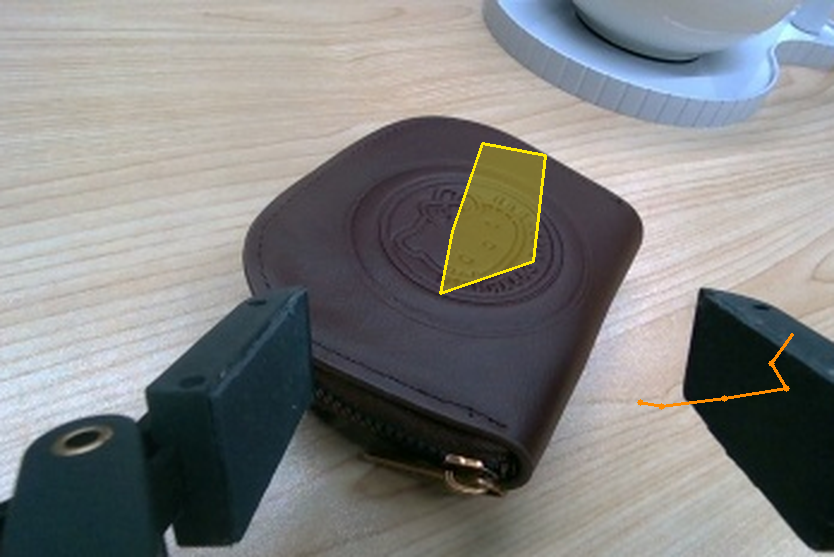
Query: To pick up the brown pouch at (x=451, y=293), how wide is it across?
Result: around 86 millimeters
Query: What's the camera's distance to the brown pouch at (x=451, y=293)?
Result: around 124 millimeters
